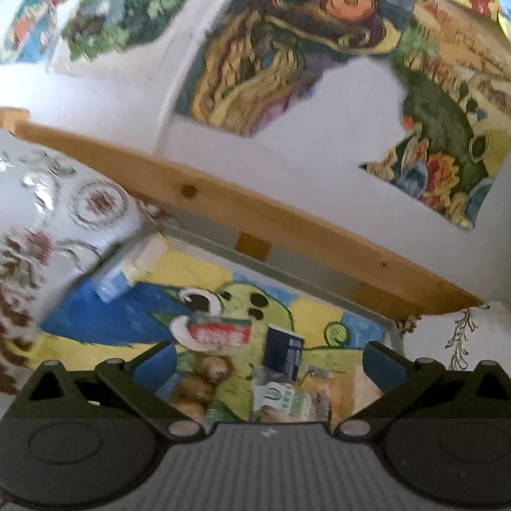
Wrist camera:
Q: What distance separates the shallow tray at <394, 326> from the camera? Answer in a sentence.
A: From the lens, the shallow tray at <394, 326> is about 37.7 centimetres away.
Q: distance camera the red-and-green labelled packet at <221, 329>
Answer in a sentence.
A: The z-distance from the camera to the red-and-green labelled packet at <221, 329> is 28.8 centimetres.
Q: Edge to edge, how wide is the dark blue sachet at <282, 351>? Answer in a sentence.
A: The breadth of the dark blue sachet at <282, 351> is about 4.2 centimetres.
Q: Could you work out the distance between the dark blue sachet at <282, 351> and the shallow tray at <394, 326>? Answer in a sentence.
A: A string stretched from the dark blue sachet at <282, 351> to the shallow tray at <394, 326> would measure 17.2 centimetres.
